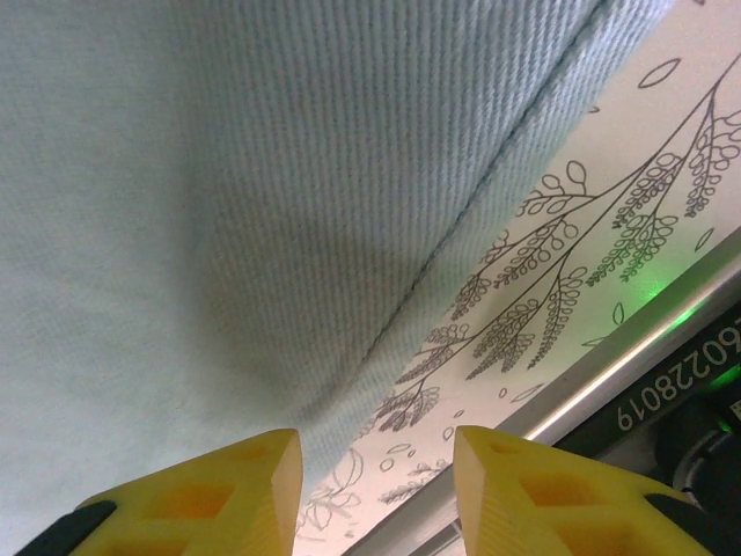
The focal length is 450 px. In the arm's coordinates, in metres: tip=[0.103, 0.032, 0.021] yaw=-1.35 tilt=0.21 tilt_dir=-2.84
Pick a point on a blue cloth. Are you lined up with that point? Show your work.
Blue cloth: at (252, 191)
Going straight down, the gripper lands at: (377, 398)
Error right in the picture ≈ -0.019 m
Error up in the picture ≈ 0.054 m
Picture right, in the arm's axes = (cos(yaw), sin(yaw)) = (cos(-1.35), sin(-1.35)) = (0.219, -0.976)
Picture up, in the arm's axes = (-sin(yaw), cos(yaw)) = (0.976, 0.219)
Move = error right × picture right + error up × picture up = -0.019 × (0.219, -0.976) + 0.054 × (0.976, 0.219) = (0.049, 0.030) m
New position = tip + move = (0.103, 0.032) + (0.049, 0.030) = (0.152, 0.062) m
Distance to move = √(0.049² + 0.030²) = 0.057 m
Lined up (within 0.02 m)? 0.057 ≥ 0.02, so no
